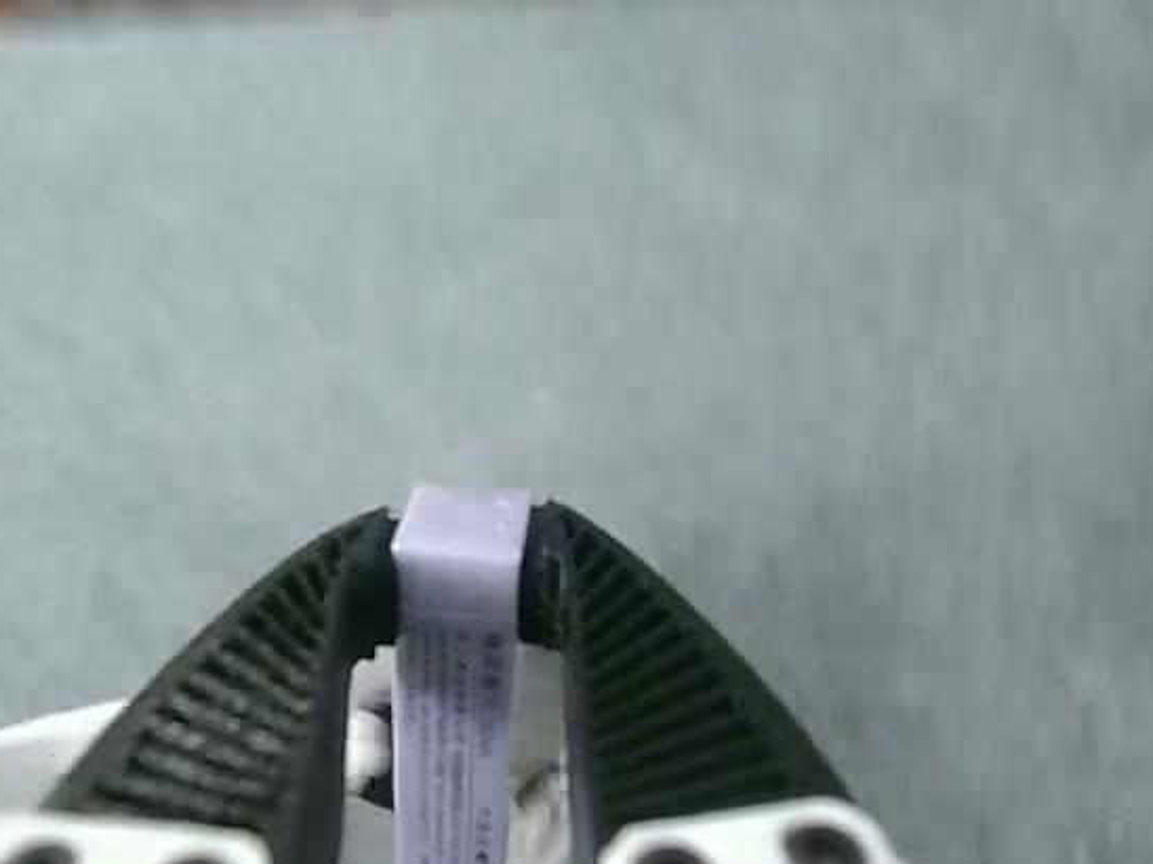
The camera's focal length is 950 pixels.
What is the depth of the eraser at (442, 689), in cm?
13.8
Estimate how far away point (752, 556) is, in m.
0.34
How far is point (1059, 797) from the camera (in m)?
0.29
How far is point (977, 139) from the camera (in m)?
0.37
